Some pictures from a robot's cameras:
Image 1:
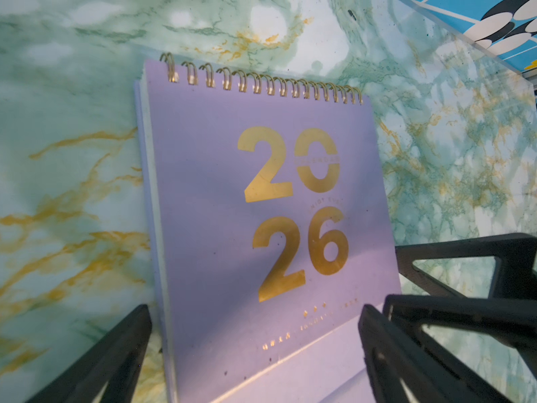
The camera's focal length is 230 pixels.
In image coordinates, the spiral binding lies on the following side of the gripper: right.
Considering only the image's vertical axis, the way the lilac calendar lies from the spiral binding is down.
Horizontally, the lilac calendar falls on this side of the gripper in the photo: right
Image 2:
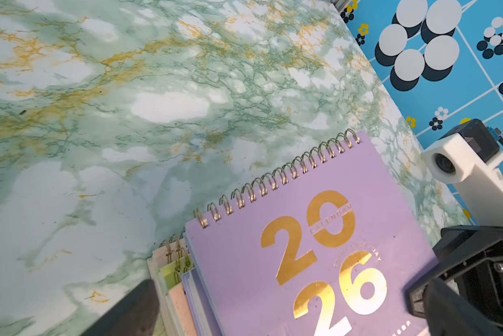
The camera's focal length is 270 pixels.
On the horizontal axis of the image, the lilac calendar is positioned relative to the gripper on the right.
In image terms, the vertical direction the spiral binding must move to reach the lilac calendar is down.
